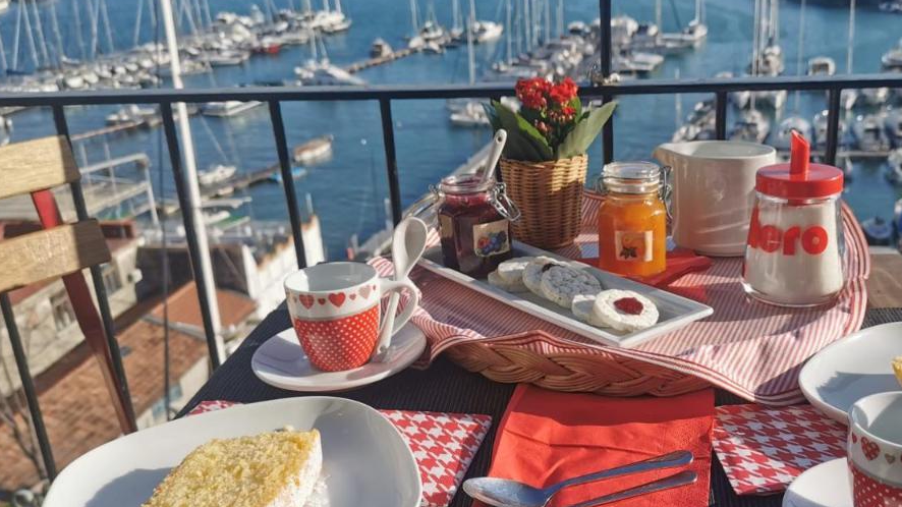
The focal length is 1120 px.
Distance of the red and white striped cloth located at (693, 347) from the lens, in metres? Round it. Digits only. 0.81
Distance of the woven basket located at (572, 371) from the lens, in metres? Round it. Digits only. 0.78
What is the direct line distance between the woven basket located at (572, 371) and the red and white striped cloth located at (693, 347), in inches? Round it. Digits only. 4
